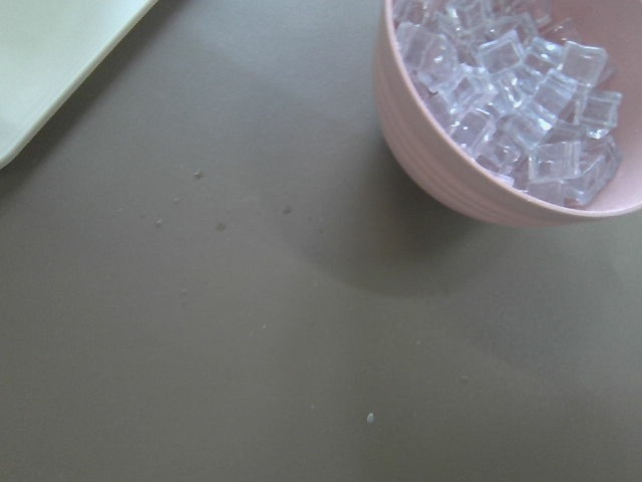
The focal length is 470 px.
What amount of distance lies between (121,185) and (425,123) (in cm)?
18.4

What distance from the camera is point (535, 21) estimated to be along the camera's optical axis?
1.011ft

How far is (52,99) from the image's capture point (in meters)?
0.28

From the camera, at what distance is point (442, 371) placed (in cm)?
30.9

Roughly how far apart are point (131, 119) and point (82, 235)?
0.08 meters

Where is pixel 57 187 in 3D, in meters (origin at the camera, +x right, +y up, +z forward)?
(-0.156, 0.033, 0.275)

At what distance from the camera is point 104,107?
292 mm

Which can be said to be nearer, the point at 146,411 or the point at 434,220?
the point at 146,411

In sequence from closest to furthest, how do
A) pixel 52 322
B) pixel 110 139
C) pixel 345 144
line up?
pixel 52 322 → pixel 110 139 → pixel 345 144

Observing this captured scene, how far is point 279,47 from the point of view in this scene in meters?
0.33

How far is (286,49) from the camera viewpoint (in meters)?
0.33

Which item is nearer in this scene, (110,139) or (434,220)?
(110,139)

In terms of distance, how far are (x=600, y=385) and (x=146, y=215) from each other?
1.091ft

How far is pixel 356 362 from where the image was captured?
0.972ft

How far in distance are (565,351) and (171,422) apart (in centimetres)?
27.0

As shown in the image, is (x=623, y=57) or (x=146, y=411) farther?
(x=623, y=57)

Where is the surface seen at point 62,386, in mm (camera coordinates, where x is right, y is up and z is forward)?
(-141, -78, 254)

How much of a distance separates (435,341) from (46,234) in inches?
9.80

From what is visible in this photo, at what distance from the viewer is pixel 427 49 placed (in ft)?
0.91

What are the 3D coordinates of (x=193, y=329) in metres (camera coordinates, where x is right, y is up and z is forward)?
(-0.076, -0.051, 0.276)

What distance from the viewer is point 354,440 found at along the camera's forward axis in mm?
286

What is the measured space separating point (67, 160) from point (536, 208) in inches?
10.32

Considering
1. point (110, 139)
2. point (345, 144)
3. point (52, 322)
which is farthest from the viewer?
point (345, 144)
